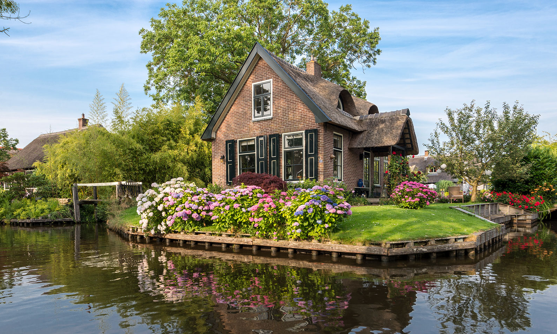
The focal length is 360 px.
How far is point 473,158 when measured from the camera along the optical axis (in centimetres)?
1906

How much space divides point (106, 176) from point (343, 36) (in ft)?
65.8

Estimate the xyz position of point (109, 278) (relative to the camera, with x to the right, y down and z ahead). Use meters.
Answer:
(-3.66, 2.40, 7.70)

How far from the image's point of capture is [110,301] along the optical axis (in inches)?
238

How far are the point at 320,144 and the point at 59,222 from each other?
671 inches

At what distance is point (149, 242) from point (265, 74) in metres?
8.97

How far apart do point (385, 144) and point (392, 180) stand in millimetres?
2111

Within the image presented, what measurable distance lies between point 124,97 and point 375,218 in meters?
17.1

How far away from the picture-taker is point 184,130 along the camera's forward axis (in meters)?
22.0

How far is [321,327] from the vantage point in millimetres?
4695

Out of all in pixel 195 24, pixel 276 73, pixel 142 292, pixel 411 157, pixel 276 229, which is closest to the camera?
pixel 142 292

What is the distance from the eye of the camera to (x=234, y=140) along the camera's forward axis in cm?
1759

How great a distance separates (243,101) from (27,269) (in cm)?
1128

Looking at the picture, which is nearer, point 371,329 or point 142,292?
point 371,329

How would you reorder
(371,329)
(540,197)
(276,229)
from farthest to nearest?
(540,197) > (276,229) > (371,329)

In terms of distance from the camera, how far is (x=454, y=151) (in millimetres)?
19516

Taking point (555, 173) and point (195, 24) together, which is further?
point (195, 24)

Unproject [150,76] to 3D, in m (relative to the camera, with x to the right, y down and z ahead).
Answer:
(-9.97, -7.06, 27.81)

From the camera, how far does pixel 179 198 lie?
1264 cm

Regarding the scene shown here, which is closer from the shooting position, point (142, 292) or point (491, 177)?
point (142, 292)

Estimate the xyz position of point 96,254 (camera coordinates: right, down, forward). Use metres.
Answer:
(-5.49, 2.65, 10.74)

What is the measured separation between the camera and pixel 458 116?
1930 cm

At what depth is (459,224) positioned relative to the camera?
1074 centimetres
